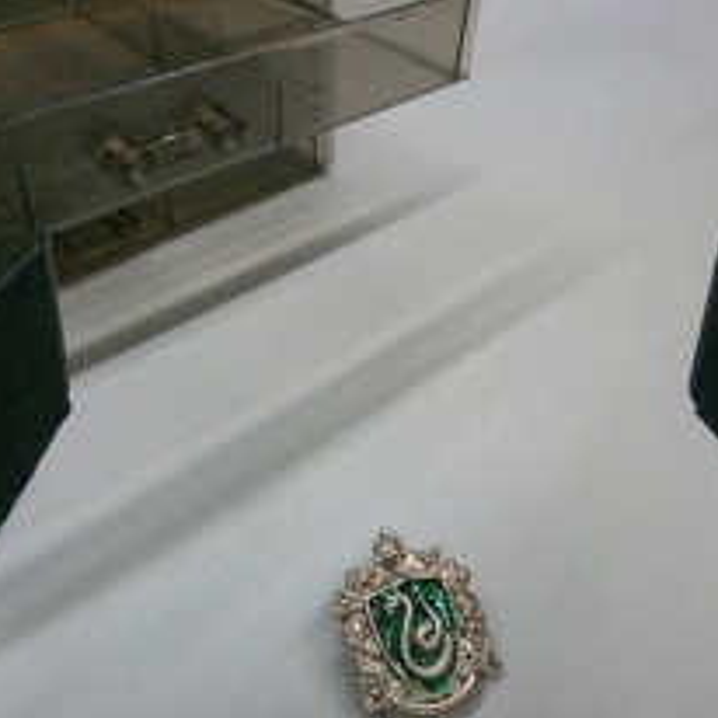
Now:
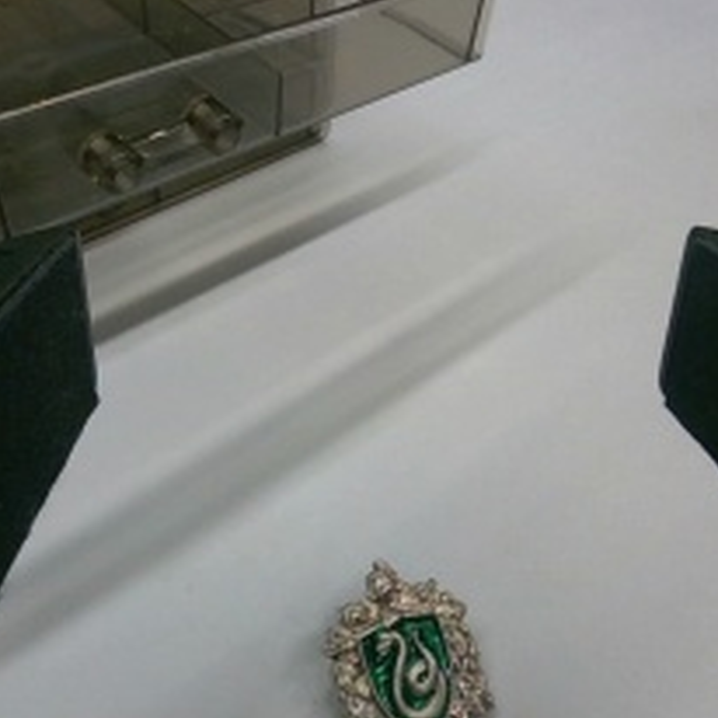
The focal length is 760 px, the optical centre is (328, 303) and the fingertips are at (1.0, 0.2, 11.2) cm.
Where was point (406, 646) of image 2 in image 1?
[412, 606]
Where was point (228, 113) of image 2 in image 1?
[232, 117]
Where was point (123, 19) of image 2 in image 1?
[140, 57]
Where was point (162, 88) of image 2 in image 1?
[173, 100]
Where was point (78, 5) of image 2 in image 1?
[99, 51]
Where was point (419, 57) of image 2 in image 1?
[410, 79]
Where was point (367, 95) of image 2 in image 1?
[362, 110]
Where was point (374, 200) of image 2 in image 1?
[378, 221]
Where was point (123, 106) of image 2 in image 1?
[138, 112]
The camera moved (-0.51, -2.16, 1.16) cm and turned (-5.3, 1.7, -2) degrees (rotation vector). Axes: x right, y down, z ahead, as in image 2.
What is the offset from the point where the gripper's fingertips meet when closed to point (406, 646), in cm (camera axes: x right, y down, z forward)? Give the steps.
Same point in image 1: (412, 606)
Lens distortion: small
With the camera's turn undone = (412, 606) rotated by (5.3, -1.7, 2) degrees = (378, 529)
Disparity in y = 529 - 646 = -117 px
Pixels from centre = 529 - 303 = 226 px
Depth = (focal length * move down - pixels from centre * move ahead) / disparity = (760 * (-2.16) - 226 * 1.16) / (-117) = (-1641.6 - 262.16) / (-117) = -1903.76 / (-117) = 16.3 cm
Right of the camera = (x - centre x) * depth / focal length = (406 - 328) * 16.3 / 760 = 1.7 cm
Down from the camera = (y - centre y) * depth / focal length = (646 - 303) * 16.3 / 760 = 7.4 cm
From the fingertips = (right, down, depth) - fingertips = (1.7, 7.4, 16.3) - (1.0, 0.2, 11.2) = (0.7, 7.2, 5.1) cm
Between the fingers? no
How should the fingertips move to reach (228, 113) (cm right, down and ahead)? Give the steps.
Same point in image 1: (232, 117)
Lens distortion: small
With the camera's turn undone = (232, 117) rotated by (5.3, -1.7, 2) degrees = (214, 36)
Disparity in y = 36 - 113 = -77 px
Pixels from centre = 36 - 303 = -267 px
Depth = (focal length * move down - pixels from centre * move ahead) / disparity = (760 * (-2.16) - (-267) * 1.16) / (-77) = (-1641.6 - (-309.72)) / (-77) = -1331.88 / (-77) = 17.3 cm
Right of the camera = (x - centre x) * depth / focal length = (228 - 328) * 17.3 / 760 = -2.3 cm
Down from the camera = (y - centre y) * depth / focal length = (113 - 303) * 17.3 / 760 = -4.3 cm
From the fingertips = (right, down, depth) - fingertips = (-2.3, -4.3, 17.3) - (1.0, 0.2, 11.2) = (-3.3, -4.5, 6.1) cm
Between the fingers? no
